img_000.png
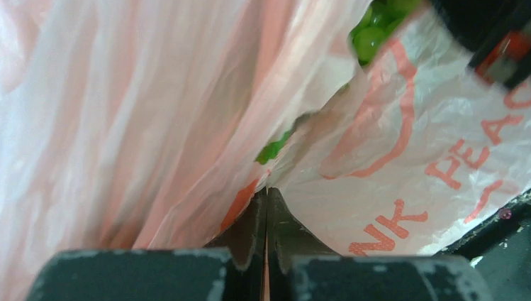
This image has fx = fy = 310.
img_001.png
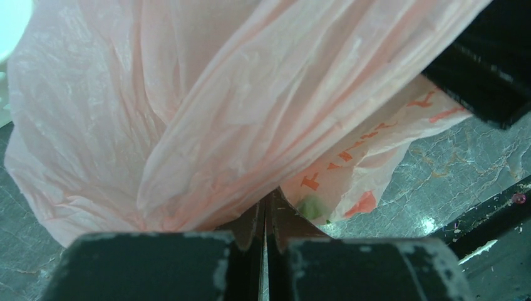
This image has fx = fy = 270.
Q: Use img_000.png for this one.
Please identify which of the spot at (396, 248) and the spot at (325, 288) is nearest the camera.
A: The nearer one is the spot at (325, 288).
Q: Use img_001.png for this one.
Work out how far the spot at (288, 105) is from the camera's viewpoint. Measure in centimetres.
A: 10.2 cm from the camera.
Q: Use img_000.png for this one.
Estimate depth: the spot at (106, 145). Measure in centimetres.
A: 15.4 cm from the camera.
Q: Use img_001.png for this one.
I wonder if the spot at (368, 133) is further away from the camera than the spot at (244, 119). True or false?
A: true
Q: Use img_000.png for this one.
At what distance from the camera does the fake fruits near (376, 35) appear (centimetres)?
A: Somewhere near 15.8 cm.
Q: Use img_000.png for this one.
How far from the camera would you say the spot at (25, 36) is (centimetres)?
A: That's 15.2 cm.
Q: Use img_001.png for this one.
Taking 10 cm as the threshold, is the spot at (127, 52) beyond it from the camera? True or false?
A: true
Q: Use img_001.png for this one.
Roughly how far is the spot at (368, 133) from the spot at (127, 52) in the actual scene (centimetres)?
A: Straight line: 14.5 cm.
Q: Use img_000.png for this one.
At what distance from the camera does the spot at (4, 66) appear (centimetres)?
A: 15.4 cm from the camera.
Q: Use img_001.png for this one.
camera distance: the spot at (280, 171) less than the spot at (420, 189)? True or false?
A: true
